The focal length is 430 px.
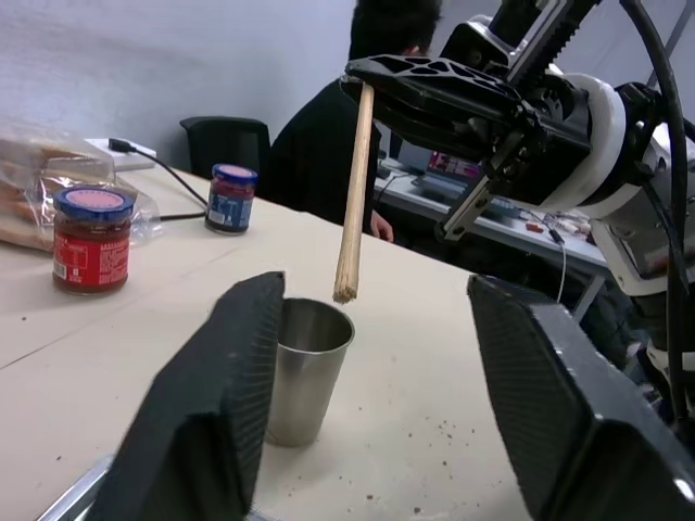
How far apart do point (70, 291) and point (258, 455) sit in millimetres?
397

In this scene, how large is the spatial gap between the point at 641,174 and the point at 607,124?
0.112ft

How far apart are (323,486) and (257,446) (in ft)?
0.738

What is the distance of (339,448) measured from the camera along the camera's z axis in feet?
1.004

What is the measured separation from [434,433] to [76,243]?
1.147 ft

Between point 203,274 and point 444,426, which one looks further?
point 203,274

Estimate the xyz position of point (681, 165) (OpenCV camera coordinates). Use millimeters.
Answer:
(153, -45, 191)

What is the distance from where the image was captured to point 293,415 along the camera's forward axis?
0.940 ft

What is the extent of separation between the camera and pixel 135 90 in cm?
82.7

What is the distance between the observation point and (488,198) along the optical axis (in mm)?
208

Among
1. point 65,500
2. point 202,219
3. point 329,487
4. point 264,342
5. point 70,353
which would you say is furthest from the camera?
point 202,219

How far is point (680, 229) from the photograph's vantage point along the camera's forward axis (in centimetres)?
20.6

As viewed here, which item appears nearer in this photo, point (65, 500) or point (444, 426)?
point (65, 500)

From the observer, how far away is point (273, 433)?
0.966 ft

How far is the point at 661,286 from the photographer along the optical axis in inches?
9.90

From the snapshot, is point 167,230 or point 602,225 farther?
point 167,230

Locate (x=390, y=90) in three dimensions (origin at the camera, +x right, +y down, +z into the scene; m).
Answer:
(0.018, -0.068, 0.166)

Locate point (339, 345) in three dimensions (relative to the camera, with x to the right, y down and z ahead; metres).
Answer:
(-0.004, 0.058, 0.303)

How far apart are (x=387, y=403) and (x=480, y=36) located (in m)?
0.281

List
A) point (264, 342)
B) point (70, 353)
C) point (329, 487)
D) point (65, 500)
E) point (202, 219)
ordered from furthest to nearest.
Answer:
point (202, 219) > point (70, 353) > point (329, 487) > point (65, 500) > point (264, 342)

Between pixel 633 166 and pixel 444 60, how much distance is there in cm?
10.4

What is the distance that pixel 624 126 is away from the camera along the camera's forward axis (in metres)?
0.183

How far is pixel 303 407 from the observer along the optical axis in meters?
0.286
